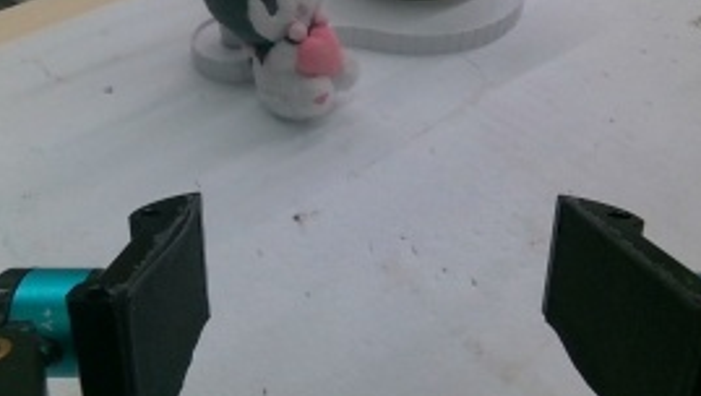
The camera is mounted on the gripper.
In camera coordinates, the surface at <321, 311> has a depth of 24.3 cm.
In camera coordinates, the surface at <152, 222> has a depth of 9.0 cm.
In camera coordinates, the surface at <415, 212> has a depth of 28.2 cm.
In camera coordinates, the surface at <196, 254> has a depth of 10.0 cm.
